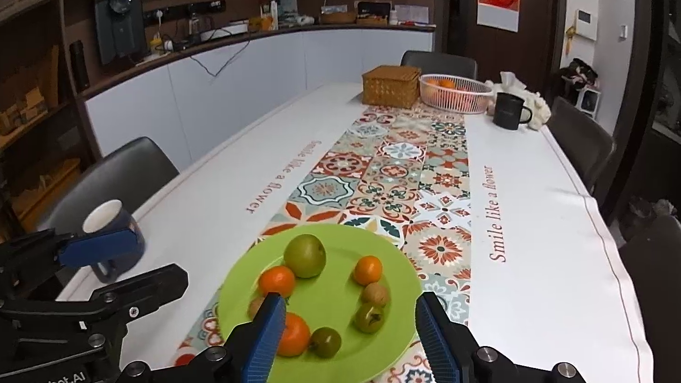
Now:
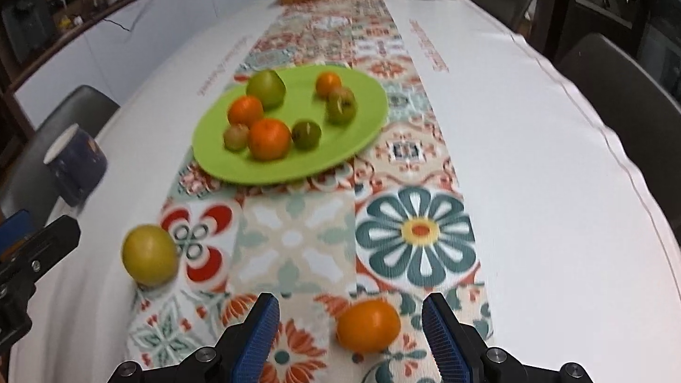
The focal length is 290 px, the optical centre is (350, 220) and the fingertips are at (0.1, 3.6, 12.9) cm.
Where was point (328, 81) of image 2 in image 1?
[368, 270]
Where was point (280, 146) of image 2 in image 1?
[297, 347]
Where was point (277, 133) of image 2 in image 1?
[297, 333]
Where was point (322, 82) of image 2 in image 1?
[361, 270]
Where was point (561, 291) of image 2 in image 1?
out of view
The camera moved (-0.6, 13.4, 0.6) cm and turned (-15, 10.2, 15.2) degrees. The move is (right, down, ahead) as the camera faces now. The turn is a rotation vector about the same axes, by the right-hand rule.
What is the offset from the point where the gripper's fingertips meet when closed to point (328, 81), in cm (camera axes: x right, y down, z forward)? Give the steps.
In image 1: (368, 270)
Lens distortion: too large to triangulate
Depth by eye ≈ 30.2 cm
Right of the camera ≈ -2.5 cm
Down from the camera ≈ -15.9 cm
Offset = (right, down, depth) - fingertips = (-2.5, -15.9, 30.2) - (0.1, 3.6, 12.9) = (-2.6, -19.5, 17.3) cm
If I closed now, would that point be between the fingertips? no
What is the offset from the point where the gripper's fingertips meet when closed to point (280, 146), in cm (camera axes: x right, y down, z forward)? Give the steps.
In image 1: (297, 347)
Lens distortion: too large to triangulate
Depth by eye ≈ 24.6 cm
Right of the camera ≈ -6.3 cm
Down from the camera ≈ -6.5 cm
Offset = (right, down, depth) - fingertips = (-6.3, -6.5, 24.6) - (0.1, 3.6, 12.9) = (-6.4, -10.1, 11.7) cm
If I closed now, would that point be between the fingertips? no
